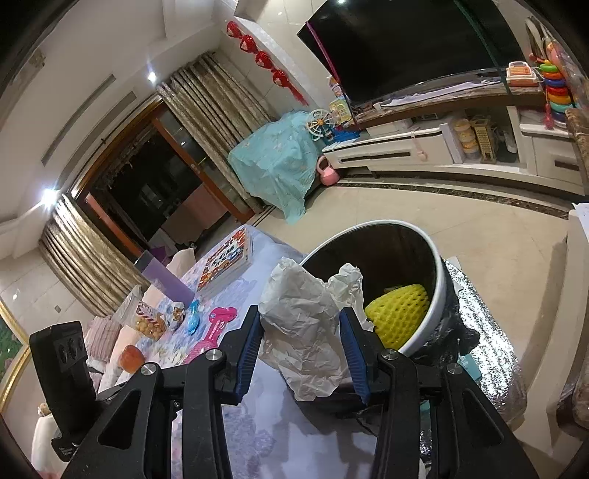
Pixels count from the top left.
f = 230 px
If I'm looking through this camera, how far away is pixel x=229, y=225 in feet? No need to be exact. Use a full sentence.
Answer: Relative to the camera, pixel x=229, y=225 sits at a depth of 11 feet.
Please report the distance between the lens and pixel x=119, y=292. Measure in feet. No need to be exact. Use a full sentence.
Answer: From where the picture was taken, pixel x=119, y=292 is about 7 feet away.
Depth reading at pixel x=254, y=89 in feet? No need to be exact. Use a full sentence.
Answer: The camera sees pixel x=254, y=89 at a depth of 7 feet.
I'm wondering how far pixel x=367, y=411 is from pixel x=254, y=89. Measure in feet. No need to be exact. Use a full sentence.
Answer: The 3D distance between pixel x=254, y=89 and pixel x=367, y=411 comes to 10 feet.
